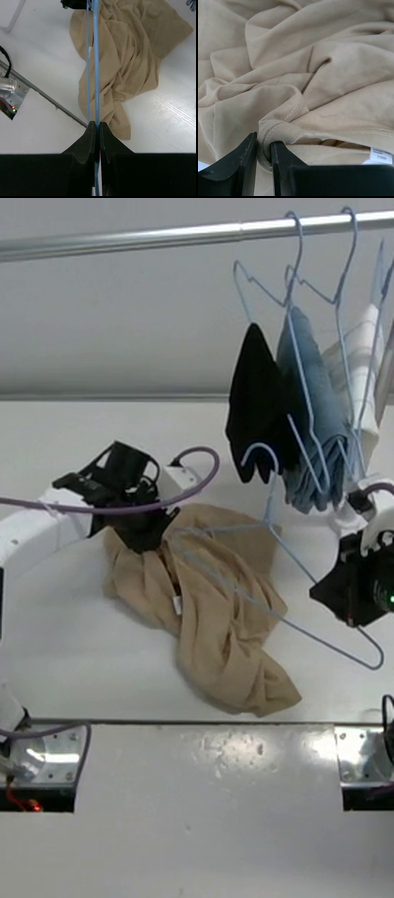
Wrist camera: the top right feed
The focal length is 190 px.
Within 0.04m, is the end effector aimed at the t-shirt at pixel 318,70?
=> No
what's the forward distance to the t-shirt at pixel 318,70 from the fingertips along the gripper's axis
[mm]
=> About 54mm
